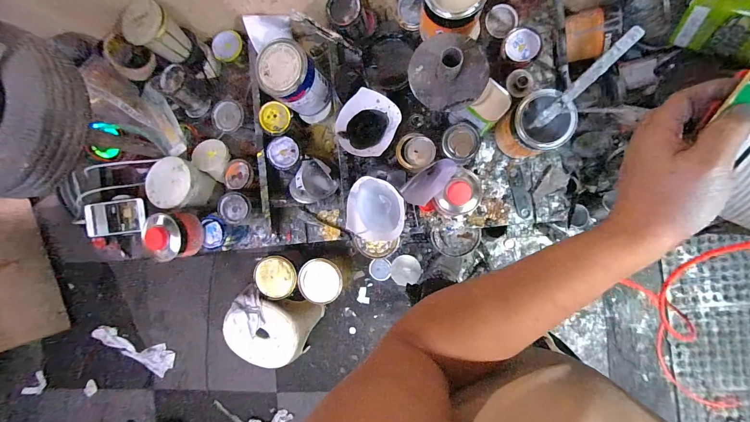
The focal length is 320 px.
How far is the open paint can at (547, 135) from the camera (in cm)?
65.2
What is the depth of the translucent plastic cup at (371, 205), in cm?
62.5
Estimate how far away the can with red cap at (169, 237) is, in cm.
68.0
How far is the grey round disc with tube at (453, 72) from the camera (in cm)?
44.1
